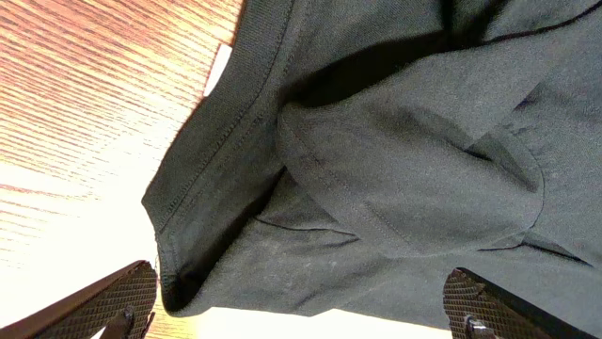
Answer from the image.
The small white tag — how far ahead of the fingertips along the approach axis?
7.7 centimeters
Robot, how far forward along the gripper's pointing direction is the fabric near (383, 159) from your fingertips?
7.7 centimeters
What vertical offset, in the gripper frame, lies between the small white tag and the gripper's approach axis?
5.8 centimeters up
What move in the plane perpendicular to the gripper's axis makes the tool tip face the fabric head-on?
4.3 centimeters to the right, then 0.6 centimeters up
How far do I need to slide sideways to line up with the small white tag?
3.6 centimeters to the left
